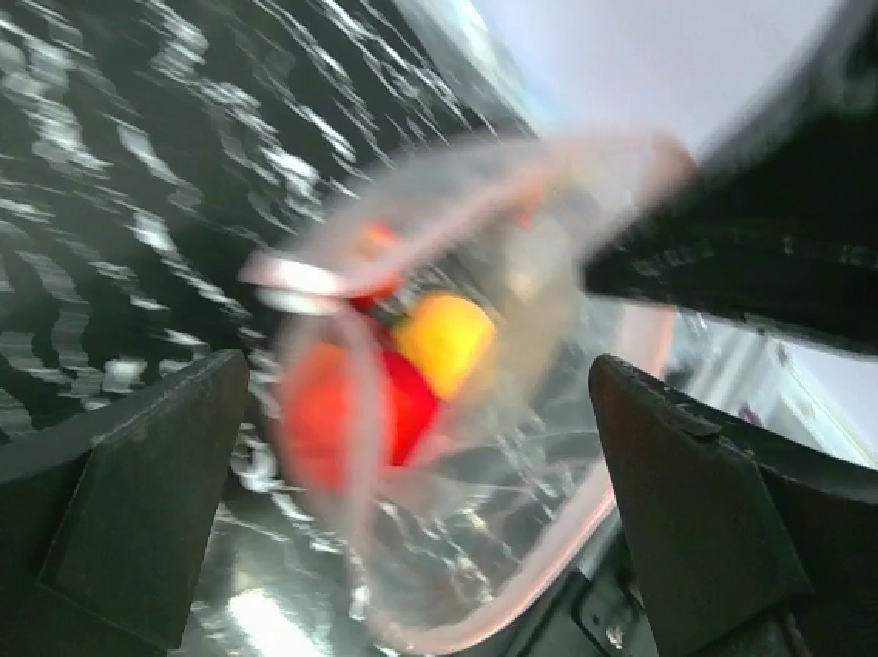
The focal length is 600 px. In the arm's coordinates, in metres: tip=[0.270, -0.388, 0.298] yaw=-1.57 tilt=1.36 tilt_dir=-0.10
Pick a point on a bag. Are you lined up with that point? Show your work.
Bag: at (439, 347)
Spot straight below the gripper: (229, 508)
Error right in the image ≈ 0.112 m
Error up in the image ≈ 0.104 m
Image right, in the arm's axes = (cos(yaw), sin(yaw)) = (cos(-1.57), sin(-1.57)) = (0.001, -1.000)
Image up, in the arm's axes = (-sin(yaw), cos(yaw)) = (1.000, 0.001)
Move = error right × image right + error up × image up = 0.112 × (0.001, -1.000) + 0.104 × (1.000, 0.001) = (0.104, -0.112) m
Goal = tip + move = (0.270, -0.388) + (0.104, -0.112) = (0.374, -0.500) m
Distance to move = √(0.104² + (-0.112)²) = 0.153 m
Lined up (within 0.02 m)? 0.153 ≥ 0.02, so no
